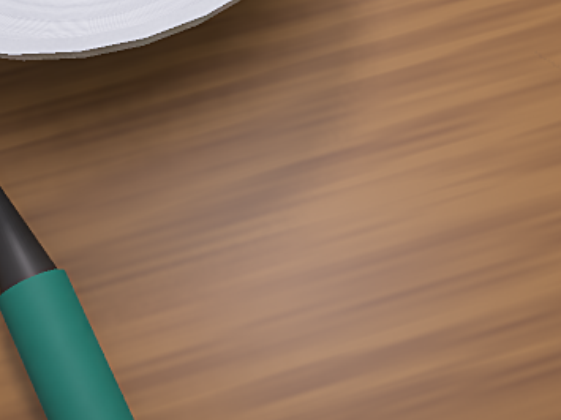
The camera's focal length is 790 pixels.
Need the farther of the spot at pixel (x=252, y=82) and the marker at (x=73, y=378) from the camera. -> That's the spot at pixel (x=252, y=82).
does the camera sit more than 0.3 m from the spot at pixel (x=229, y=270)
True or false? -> false
